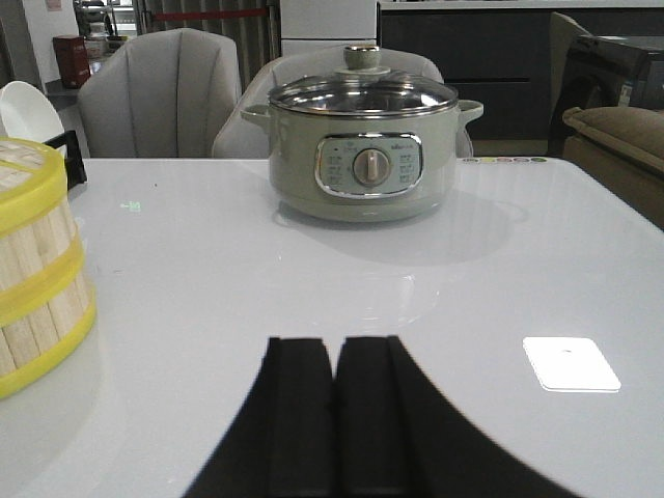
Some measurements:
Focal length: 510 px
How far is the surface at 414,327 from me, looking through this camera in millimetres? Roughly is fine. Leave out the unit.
432
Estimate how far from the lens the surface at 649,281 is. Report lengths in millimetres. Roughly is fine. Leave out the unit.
501
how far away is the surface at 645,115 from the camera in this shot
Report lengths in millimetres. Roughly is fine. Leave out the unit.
1354
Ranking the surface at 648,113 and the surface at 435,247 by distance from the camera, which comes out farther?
surface at 648,113
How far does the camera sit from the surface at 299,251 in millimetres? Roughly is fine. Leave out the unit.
567
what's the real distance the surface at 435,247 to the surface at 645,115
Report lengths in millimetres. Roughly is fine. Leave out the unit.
1108
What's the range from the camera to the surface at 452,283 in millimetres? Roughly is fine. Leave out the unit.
499
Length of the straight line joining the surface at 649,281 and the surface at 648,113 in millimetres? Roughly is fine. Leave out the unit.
1087
